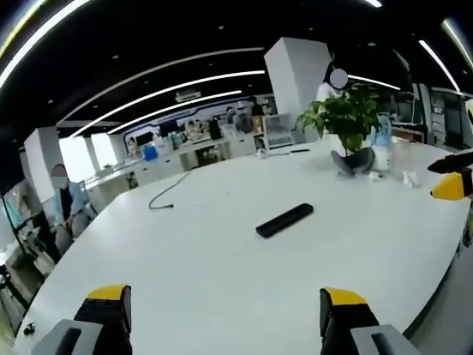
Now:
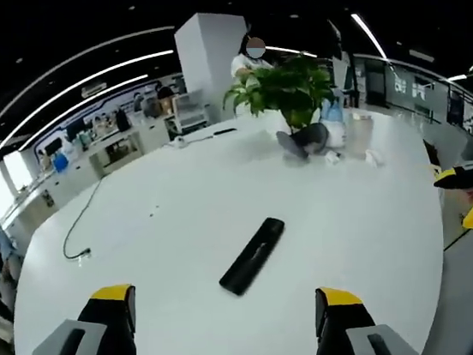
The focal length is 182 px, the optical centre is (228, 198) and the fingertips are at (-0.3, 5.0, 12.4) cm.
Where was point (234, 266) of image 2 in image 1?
[270, 222]
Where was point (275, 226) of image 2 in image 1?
[306, 208]
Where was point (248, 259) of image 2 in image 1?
[280, 220]
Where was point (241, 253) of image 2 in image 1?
[277, 216]
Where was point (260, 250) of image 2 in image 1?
[291, 217]
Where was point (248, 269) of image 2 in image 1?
[278, 225]
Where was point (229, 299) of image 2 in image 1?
[258, 239]
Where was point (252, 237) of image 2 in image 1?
[288, 210]
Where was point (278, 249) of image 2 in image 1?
[304, 221]
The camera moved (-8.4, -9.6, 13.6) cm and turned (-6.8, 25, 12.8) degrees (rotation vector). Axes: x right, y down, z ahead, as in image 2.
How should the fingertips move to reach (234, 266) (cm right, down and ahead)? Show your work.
In image 1: (270, 222)
Lens distortion: small
Corrected for the turn = (270, 222) rotated by (6.8, -25, -12.8) degrees = (192, 199)
Disparity in y = 199 − 266 = -67 px
Pixels from centre = 199 − 198 = 1 px
Depth = (focal length × move down − pixels from centre × move ahead) / disparity = (182 × (-9.6) − 1 × 13.6) / (-67) = (-1747.2 − 13.6) / (-67) = -1760.8 / (-67) = 26.3 cm
Right of the camera ≈ 1.0 cm
Down from the camera ≈ 10.4 cm
From the fingertips = (right, down, depth) − fingertips = (1.0, 10.4, 26.3) − (-0.3, 5.0, 12.4) = (1.3, 5.4, 13.9) cm
Would closing now pinch that exact spot? no
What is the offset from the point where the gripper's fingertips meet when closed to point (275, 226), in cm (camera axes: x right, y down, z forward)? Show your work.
In image 1: (306, 208)
Lens distortion: too large to triangulate
Depth by eye ≈ 29.9 cm
Right of the camera ≈ 8.1 cm
Down from the camera ≈ 4.8 cm
From the fingertips = (right, down, depth) − fingertips = (8.1, 4.8, 29.9) − (-0.3, 5.0, 12.4) = (8.4, -0.2, 17.5) cm
Would closing now pinch that exact spot? no
